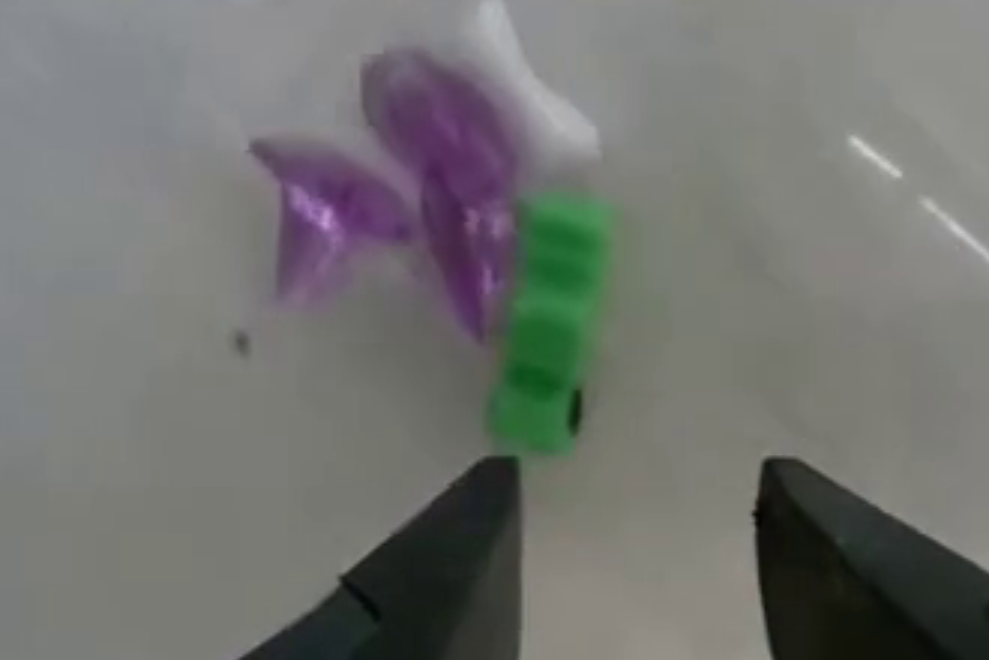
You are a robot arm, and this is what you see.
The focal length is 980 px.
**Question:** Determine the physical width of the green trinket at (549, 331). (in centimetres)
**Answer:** 1.2cm

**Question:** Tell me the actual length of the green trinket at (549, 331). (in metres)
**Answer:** Estimated 0.035m.

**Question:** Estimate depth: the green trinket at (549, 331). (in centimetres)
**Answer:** Somewhere near 12.6cm.

